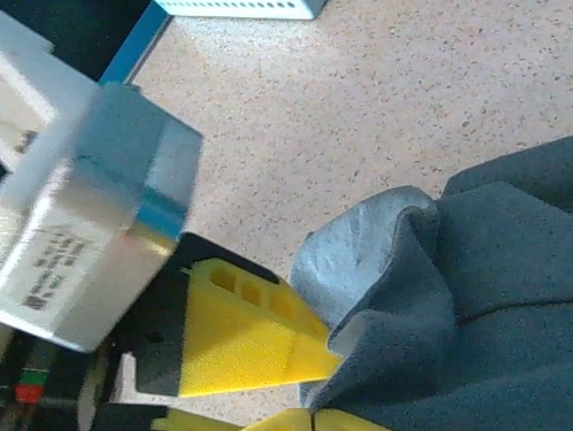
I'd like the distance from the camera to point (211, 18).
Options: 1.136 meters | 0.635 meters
0.635 meters
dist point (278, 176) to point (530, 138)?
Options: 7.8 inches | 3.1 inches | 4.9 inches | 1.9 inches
7.8 inches
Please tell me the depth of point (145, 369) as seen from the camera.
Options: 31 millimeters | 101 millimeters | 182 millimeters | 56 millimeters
182 millimeters
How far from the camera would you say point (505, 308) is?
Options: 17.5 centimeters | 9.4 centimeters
17.5 centimeters
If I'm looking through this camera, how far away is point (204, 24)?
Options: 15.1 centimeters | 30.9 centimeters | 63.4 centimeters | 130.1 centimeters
63.4 centimeters
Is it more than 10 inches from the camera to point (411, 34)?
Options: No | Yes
Yes
